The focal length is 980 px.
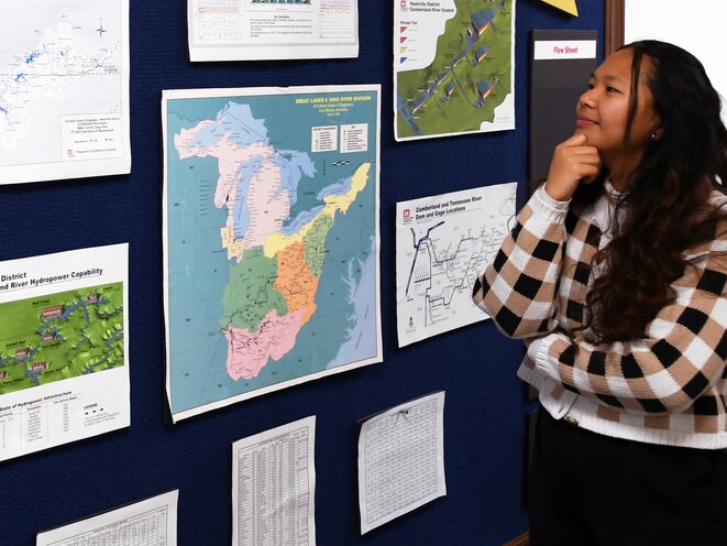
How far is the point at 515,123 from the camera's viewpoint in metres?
2.49

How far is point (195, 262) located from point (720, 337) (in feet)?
3.06

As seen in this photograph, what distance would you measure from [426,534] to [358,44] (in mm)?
1217

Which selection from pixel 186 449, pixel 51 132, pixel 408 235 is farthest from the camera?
pixel 408 235

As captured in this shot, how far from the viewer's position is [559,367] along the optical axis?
5.37 ft

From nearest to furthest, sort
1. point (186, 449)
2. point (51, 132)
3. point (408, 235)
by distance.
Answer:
point (51, 132)
point (186, 449)
point (408, 235)

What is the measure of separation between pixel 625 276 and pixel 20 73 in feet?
3.35

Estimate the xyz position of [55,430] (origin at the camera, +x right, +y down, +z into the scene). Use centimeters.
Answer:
(-52, 27, 166)

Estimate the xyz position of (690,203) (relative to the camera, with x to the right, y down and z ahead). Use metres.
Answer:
(0.53, -0.11, 1.60)

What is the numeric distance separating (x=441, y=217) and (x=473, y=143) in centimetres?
21

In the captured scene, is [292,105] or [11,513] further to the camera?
[292,105]

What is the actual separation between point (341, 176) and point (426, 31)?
1.34 ft

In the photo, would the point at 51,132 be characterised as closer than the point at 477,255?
Yes

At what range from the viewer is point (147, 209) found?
69.1 inches

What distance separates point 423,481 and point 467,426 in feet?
0.65

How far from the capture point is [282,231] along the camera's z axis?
1.97 m

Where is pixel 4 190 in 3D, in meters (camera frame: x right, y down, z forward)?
(-0.57, -0.13, 1.56)

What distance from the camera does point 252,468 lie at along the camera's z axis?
201 cm

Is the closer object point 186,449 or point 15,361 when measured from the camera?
point 15,361

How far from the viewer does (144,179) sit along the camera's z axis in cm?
174

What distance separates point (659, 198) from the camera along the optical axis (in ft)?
5.29

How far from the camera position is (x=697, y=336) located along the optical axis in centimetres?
153

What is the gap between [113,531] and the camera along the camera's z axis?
1782 millimetres
